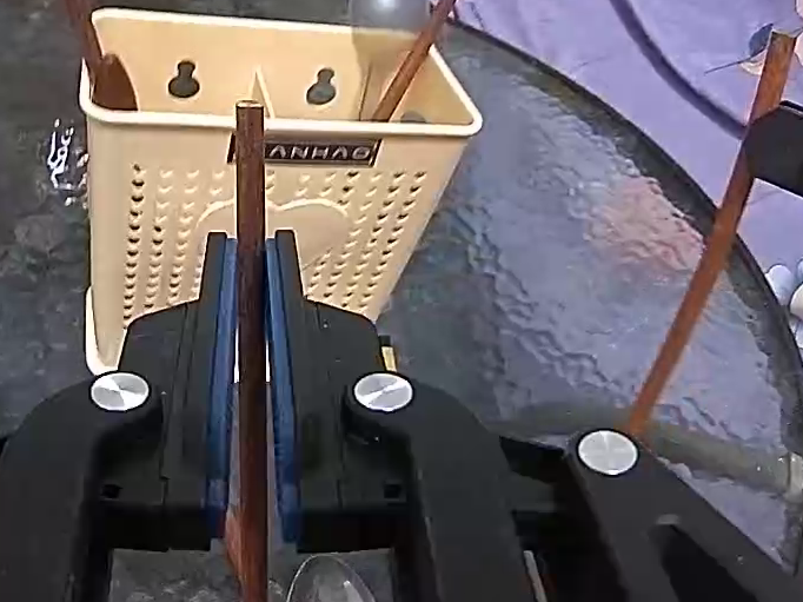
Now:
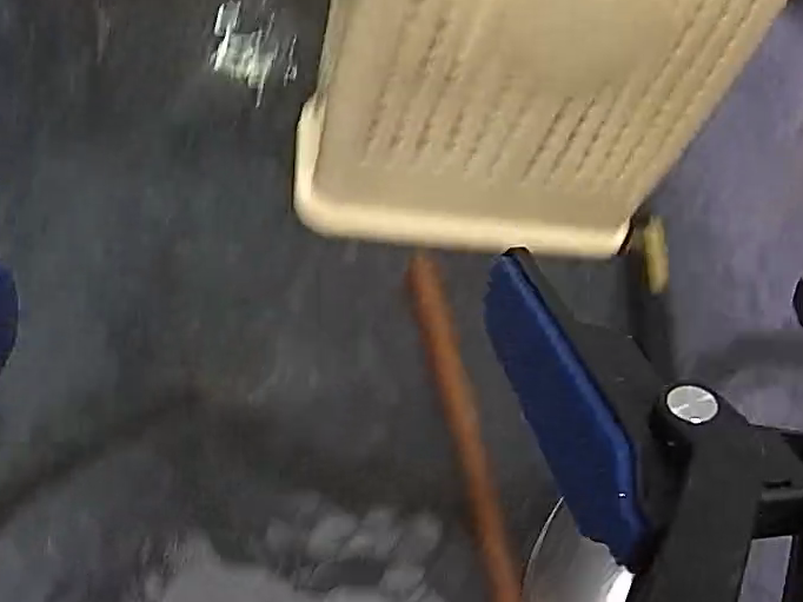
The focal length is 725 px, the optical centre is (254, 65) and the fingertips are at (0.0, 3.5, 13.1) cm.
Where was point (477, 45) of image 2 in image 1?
[190, 251]
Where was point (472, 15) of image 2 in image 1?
[180, 234]
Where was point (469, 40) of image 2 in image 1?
[183, 249]
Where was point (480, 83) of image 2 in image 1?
[201, 273]
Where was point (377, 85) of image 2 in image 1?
[121, 283]
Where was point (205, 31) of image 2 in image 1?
[29, 182]
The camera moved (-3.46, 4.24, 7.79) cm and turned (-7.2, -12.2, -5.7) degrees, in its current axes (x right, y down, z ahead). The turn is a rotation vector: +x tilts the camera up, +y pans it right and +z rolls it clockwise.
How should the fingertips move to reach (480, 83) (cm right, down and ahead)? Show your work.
In image 1: (201, 273)
Lens distortion: too large to triangulate
Depth by eye ≈ 20.6 cm
Right of the camera ≈ 6.7 cm
Down from the camera ≈ 0.5 cm
Offset = (right, down, depth) - fingertips = (6.7, 0.5, 20.6) - (0.0, 3.5, 13.1) = (6.7, -3.0, 7.5) cm
Would closing now pinch that exact spot? no
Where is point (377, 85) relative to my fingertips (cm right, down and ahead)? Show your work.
In image 1: (121, 283)
Lens distortion: too large to triangulate
Depth by eye ≈ 21.1 cm
Right of the camera = (x - centre x) × depth / focal length = (377 - 254) × 21.1 / 725 = 3.6 cm
Down from the camera = (y - centre y) × depth / focal length = (85 - 65) × 21.1 / 725 = 0.6 cm
Offset = (right, down, depth) - fingertips = (3.6, 0.6, 21.1) - (0.0, 3.5, 13.1) = (3.6, -2.9, 8.0) cm
Would closing now pinch that exact spot? no
